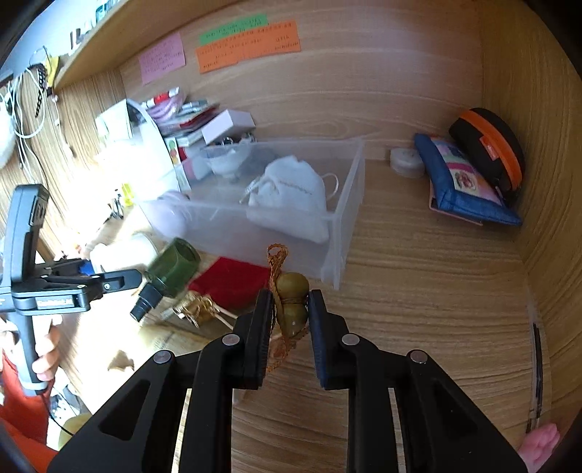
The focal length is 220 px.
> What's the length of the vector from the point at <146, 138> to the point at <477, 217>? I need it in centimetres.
Approximately 51.4cm.
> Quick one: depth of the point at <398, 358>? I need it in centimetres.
Roughly 6.8cm.
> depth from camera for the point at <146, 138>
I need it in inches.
12.6in.
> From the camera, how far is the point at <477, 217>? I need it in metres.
0.178m or so.
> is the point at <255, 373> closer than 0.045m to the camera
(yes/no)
no
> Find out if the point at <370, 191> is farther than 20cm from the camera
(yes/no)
yes
